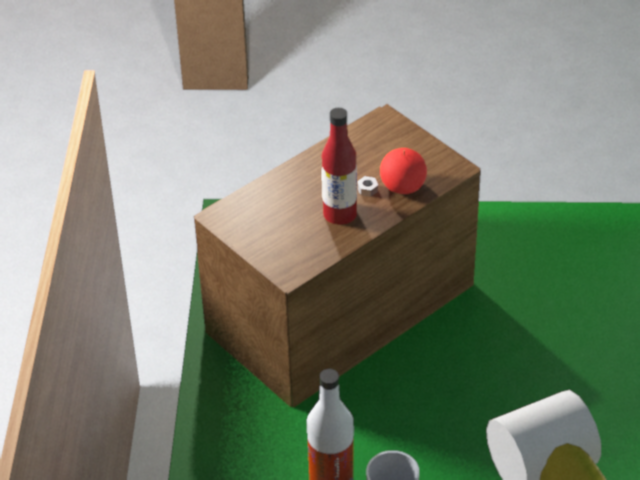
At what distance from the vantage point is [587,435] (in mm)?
2203

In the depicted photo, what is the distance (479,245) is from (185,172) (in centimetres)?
129.1

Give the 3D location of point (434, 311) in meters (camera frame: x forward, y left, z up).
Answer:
(3.186, -0.219, -0.137)

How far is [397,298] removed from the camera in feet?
10.061

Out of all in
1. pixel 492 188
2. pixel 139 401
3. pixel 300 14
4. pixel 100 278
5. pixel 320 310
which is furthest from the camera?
pixel 300 14

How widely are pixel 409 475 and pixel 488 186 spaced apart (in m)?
1.621

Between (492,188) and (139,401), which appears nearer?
(139,401)

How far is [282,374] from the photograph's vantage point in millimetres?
2981

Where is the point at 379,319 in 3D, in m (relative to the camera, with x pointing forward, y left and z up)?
(3.063, -0.109, -0.146)

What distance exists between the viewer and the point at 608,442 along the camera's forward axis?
2950 mm

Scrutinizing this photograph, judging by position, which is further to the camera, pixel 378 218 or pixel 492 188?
pixel 492 188

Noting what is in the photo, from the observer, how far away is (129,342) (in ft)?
12.118

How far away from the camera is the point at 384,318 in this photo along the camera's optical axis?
10.082ft

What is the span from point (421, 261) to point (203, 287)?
1.325 ft

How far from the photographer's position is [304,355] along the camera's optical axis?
9.689ft

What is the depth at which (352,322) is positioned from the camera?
3004 mm

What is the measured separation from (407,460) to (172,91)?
6.786 feet
